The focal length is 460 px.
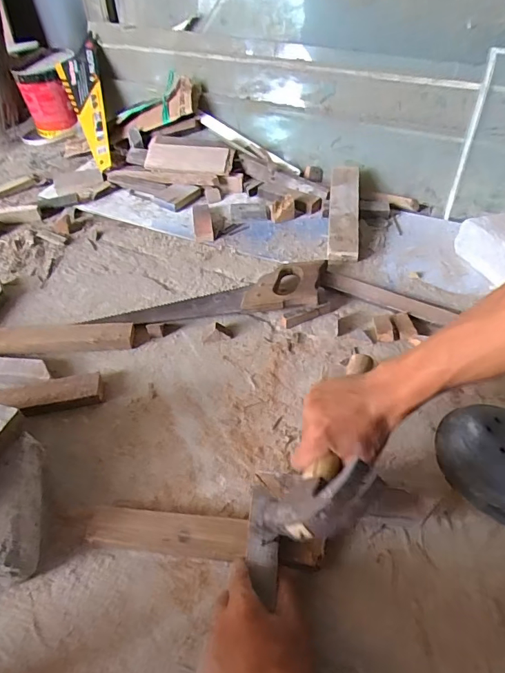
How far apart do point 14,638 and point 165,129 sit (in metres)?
0.89

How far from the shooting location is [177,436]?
0.58m

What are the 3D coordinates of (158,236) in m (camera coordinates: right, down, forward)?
(-0.175, -0.186, 0.855)

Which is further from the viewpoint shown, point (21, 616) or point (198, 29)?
point (198, 29)

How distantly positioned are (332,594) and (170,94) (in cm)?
95.4

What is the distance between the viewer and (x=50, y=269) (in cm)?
79.8

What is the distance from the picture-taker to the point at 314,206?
852mm

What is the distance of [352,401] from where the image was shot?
43.2cm

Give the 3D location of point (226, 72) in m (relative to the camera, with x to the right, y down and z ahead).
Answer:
(-0.053, -0.544, 0.940)

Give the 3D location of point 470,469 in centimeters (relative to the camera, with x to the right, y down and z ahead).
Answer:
(21.7, 13.2, 46.1)

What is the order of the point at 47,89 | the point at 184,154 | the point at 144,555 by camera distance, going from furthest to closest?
the point at 47,89 → the point at 184,154 → the point at 144,555

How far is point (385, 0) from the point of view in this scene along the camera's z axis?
817 mm

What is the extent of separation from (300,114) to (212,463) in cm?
71.2

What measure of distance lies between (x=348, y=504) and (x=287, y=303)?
36.0 cm

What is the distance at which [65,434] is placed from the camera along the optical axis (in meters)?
0.58

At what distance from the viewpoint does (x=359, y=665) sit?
0.41 meters

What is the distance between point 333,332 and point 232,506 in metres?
0.28

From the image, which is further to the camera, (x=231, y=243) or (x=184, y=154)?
(x=184, y=154)

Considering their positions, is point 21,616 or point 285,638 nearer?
point 285,638

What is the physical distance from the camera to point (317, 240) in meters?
0.81

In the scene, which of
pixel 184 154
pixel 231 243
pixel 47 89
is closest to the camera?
pixel 231 243

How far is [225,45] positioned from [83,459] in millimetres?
883

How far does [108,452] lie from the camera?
1.857 ft
